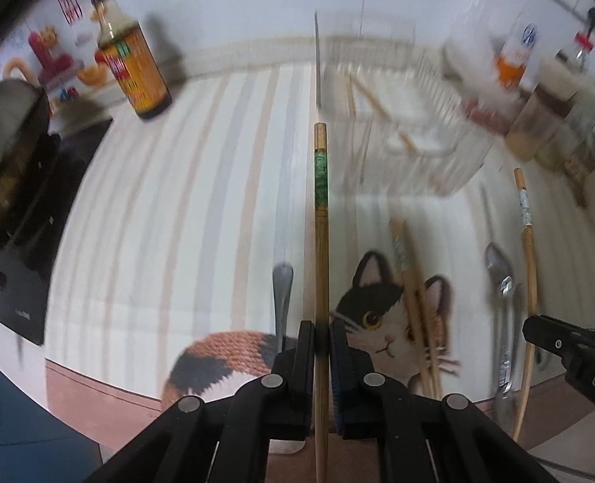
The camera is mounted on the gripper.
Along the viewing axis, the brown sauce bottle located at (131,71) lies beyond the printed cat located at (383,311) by 4.3 cm.
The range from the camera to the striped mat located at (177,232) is 26.0 cm.
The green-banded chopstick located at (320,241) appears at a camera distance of 12.8 cm.
